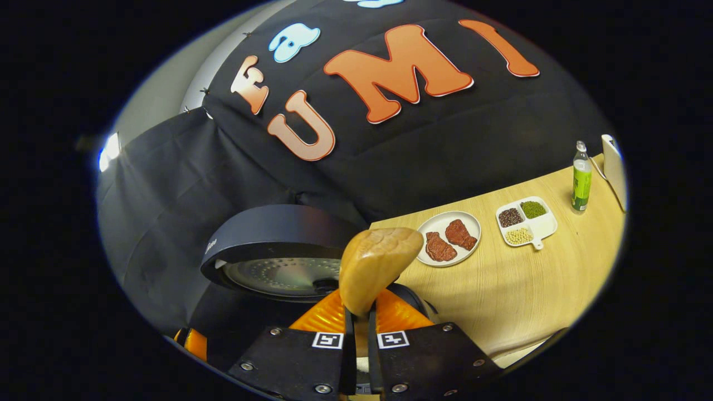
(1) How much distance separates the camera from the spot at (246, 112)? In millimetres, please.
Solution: It's about 658mm away.
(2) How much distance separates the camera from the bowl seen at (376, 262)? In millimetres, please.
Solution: It's about 78mm away.
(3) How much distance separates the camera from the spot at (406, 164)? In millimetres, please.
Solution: It's about 581mm away.
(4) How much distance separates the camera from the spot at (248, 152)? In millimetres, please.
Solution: It's about 799mm away.
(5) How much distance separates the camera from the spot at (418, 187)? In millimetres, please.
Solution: It's about 629mm away.
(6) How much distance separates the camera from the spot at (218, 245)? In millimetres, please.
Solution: It's about 104mm away.
